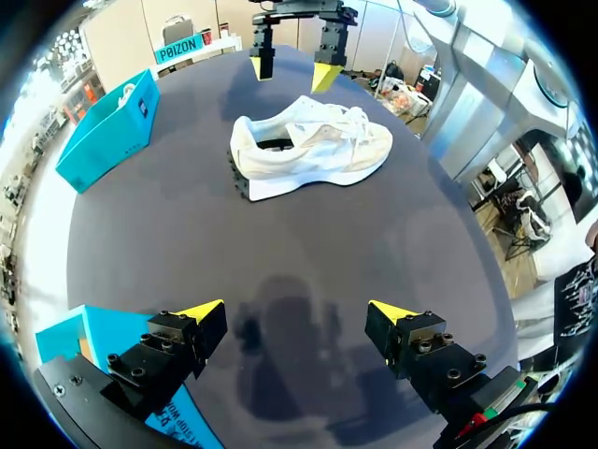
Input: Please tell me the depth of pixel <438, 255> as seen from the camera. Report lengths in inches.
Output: 10.9 inches
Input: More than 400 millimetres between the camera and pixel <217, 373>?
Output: no
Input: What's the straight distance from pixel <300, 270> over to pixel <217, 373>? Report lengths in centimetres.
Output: 19.0 centimetres
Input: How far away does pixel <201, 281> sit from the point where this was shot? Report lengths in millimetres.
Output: 249 millimetres
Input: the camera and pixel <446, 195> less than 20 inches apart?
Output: yes
